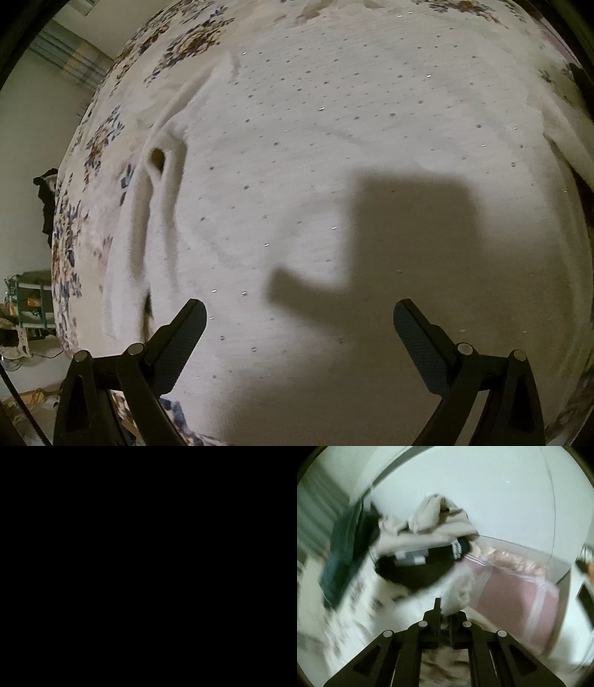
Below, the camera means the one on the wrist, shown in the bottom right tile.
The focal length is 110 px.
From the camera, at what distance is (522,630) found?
146 millimetres

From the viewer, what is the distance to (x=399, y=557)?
0.988 feet

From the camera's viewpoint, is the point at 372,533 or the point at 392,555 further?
the point at 372,533

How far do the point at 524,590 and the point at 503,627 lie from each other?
79 millimetres

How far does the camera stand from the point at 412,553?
295mm

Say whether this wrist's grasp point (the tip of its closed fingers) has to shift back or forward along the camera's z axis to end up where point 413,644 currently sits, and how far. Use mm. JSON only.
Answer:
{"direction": "back", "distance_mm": 73}

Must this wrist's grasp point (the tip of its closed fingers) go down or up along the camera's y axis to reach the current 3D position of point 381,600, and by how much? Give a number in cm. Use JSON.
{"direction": "down", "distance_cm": 4.5}

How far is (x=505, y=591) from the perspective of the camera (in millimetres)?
193

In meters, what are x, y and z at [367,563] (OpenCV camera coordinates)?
(-0.337, -0.036, 0.416)

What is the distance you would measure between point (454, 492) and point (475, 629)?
0.307 metres

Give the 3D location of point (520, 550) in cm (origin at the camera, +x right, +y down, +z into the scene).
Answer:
(17.6, -5.1, 21.9)

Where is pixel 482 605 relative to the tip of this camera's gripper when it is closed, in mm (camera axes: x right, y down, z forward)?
(70, 27, 72)

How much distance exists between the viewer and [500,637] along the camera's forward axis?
6.1 centimetres

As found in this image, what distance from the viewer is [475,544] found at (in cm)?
27.7

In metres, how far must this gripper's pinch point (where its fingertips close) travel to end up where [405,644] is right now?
0.077

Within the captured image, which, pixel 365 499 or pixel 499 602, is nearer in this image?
pixel 499 602

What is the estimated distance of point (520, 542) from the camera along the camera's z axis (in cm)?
24.6

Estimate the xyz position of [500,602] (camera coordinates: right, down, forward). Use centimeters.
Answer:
(10.3, 5.6, 18.8)

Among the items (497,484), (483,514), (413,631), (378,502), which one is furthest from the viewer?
(378,502)

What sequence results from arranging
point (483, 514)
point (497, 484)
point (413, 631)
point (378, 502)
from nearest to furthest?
point (413, 631)
point (497, 484)
point (483, 514)
point (378, 502)

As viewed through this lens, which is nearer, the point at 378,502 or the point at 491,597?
the point at 491,597

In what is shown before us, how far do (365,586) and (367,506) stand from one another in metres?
0.551

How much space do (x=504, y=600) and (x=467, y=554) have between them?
0.146m

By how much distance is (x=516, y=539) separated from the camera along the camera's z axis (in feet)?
0.821

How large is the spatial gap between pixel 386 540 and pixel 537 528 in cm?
41.9

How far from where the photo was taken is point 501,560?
222 mm

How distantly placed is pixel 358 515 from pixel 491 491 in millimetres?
708
